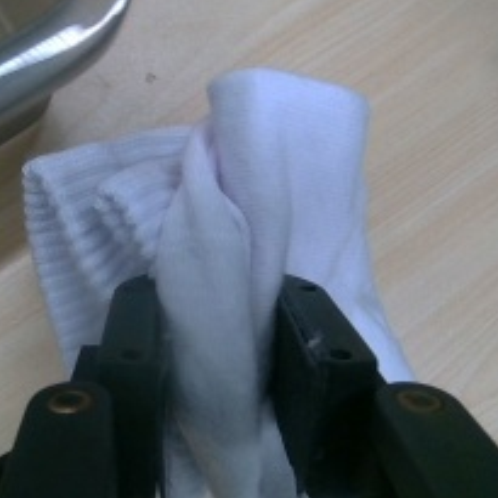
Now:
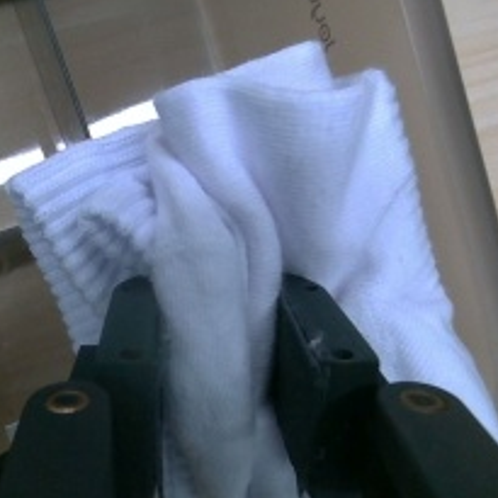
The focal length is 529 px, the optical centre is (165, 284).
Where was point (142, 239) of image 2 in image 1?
moved
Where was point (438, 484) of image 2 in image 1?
on the gripper
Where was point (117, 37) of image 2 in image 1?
out of view
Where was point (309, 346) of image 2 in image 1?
on the gripper
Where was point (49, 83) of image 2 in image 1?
out of view
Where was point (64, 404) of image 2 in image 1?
on the gripper
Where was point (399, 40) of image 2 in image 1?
out of view
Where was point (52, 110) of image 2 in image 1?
out of view
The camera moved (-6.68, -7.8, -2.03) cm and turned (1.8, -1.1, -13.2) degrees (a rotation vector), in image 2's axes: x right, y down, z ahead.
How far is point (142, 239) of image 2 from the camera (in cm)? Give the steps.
Same point in image 1: it moved, so can't triangulate
Depth by eye ≈ 9.8 cm
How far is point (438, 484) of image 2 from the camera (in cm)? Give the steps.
Same point in image 1: it moves with the camera, so can't triangulate
Depth by eye ≈ 5.5 cm
